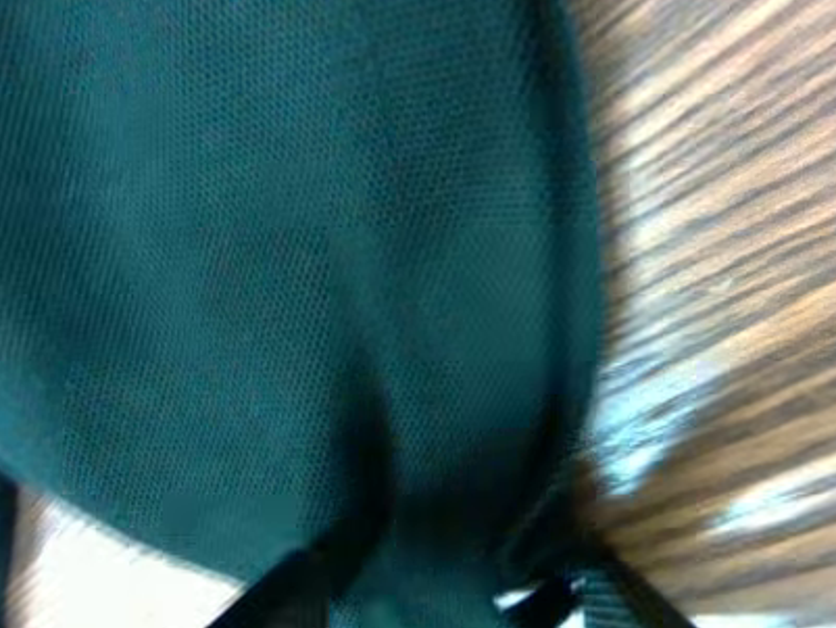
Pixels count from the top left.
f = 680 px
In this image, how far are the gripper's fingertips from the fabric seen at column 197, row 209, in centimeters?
The gap is 6.2 cm.

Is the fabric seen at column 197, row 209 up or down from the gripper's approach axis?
Move the gripper up.

